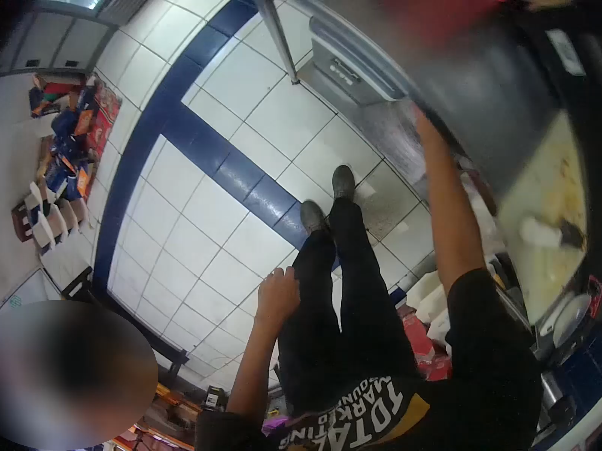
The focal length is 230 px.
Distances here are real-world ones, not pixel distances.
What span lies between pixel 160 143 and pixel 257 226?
0.710m

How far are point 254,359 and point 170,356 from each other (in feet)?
6.828

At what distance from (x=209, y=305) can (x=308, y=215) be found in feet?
3.077

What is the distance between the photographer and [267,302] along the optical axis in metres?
0.421

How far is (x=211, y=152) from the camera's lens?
40.68 inches

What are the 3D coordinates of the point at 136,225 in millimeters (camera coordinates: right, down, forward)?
(-1061, -1, 1214)

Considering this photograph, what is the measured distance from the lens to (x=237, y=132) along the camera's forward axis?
3.250 feet

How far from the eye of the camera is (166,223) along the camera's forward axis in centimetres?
119.0

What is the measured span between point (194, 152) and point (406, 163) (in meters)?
0.999

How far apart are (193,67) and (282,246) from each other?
1047mm

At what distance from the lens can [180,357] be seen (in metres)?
1.712

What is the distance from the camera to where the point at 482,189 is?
0.698 ft

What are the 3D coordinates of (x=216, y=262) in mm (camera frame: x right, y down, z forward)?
(-487, 214, 1271)

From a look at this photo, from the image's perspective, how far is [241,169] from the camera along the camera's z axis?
105.2 cm

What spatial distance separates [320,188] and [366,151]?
277 mm

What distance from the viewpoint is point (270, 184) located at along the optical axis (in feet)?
3.519

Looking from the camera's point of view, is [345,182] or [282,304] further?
[345,182]

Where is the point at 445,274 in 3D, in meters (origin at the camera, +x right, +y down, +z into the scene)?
(0.218, 0.075, 0.297)

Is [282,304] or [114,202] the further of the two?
[114,202]

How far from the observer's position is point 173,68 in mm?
862
